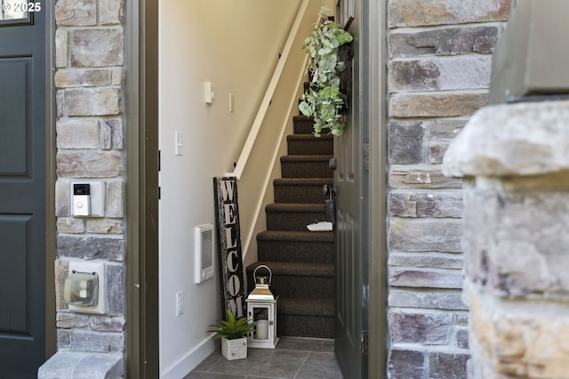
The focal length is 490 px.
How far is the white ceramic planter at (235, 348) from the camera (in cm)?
289.1
